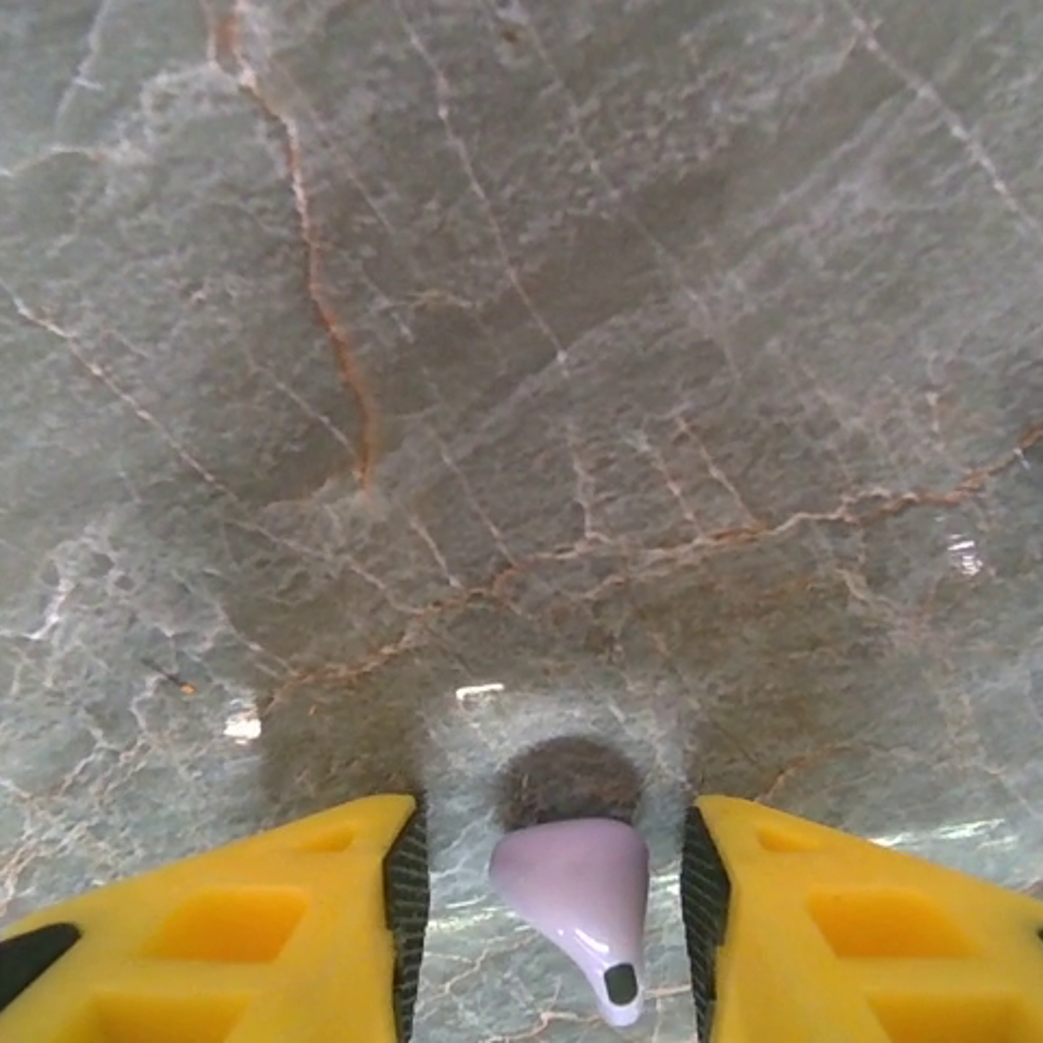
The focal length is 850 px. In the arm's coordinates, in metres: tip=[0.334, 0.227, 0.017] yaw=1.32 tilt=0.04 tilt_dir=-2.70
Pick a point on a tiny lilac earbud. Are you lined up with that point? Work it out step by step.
Tiny lilac earbud: pixel (572, 878)
Going straight down, the gripper lands at: (557, 833)
Error right in the image ≈ 0.001 m
Error up in the image ≈ 0.002 m
Image right, in the arm's axes = (cos(yaw), sin(yaw)) = (cos(1.32), sin(1.32)) = (0.248, 0.969)
Image up, in the arm's axes = (-sin(yaw), cos(yaw)) = (-0.969, 0.248)
Move = error right × image right + error up × image up = 0.001 × (0.248, 0.969) + 0.002 × (-0.969, 0.248) = (-0.002, 0.001) m
Goal = tip + move = (0.334, 0.227) + (-0.002, 0.001) = (0.332, 0.228) m
Distance to move = √((-0.002)² + 0.001²) = 0.002 m
Lined up (within 0.02 m)? 0.002 < 0.02, so yes
